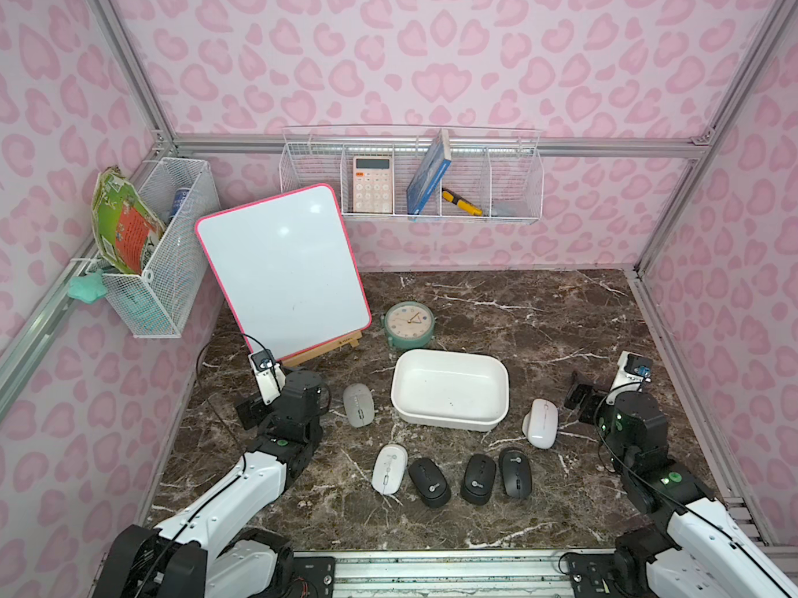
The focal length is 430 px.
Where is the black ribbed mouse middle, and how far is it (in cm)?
(515, 466), 85.5 cm
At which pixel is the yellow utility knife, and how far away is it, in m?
(451, 196), 0.999 m
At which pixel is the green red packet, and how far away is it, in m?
(127, 229), 0.763 m
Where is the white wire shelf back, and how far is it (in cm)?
(401, 172), 101.0 cm
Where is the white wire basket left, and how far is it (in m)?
(158, 301), 0.743 m
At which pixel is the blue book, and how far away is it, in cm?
(432, 172), 89.2 cm
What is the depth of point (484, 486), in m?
0.825
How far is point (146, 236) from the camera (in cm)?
81.7
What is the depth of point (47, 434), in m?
0.672
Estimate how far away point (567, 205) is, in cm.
112.0
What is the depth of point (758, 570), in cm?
47.8
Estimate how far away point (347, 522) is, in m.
0.813
